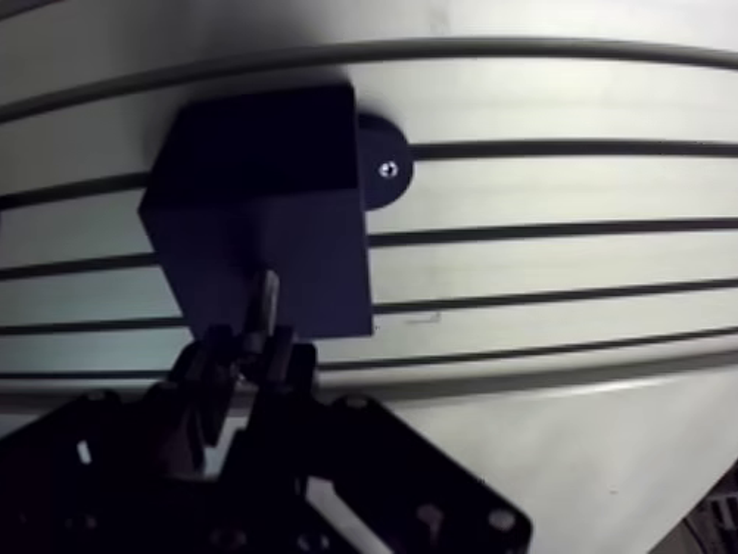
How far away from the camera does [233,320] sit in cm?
21.2

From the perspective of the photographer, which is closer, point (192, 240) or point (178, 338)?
point (192, 240)

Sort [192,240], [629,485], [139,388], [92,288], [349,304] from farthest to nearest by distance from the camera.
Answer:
[629,485], [139,388], [92,288], [349,304], [192,240]

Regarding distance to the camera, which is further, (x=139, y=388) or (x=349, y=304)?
(x=139, y=388)

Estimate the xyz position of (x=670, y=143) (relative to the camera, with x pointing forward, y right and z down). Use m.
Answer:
(0.251, 0.153, -0.068)

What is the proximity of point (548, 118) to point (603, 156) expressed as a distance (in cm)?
3.8

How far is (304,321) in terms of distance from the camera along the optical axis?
21.5cm

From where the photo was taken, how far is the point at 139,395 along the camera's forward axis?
371 mm

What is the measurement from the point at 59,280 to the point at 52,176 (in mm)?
75

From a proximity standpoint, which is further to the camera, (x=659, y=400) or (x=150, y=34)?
(x=659, y=400)

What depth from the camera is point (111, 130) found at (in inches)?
9.20

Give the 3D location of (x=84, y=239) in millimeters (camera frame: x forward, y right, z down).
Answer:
(276, -152, -21)

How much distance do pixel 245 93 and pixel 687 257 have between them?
0.851 ft

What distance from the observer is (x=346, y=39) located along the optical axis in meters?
0.21

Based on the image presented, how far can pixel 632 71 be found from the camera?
21.9 centimetres

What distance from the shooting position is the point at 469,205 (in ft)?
0.89

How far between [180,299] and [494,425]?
267 millimetres

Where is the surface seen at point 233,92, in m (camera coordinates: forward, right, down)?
(0.226, -0.057, -0.079)

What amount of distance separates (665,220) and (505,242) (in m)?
0.10

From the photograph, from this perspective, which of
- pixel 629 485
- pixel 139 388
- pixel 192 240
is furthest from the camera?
pixel 629 485

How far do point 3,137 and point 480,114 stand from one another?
22.7 cm

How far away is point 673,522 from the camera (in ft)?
1.88

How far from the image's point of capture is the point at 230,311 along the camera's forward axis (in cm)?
21.0
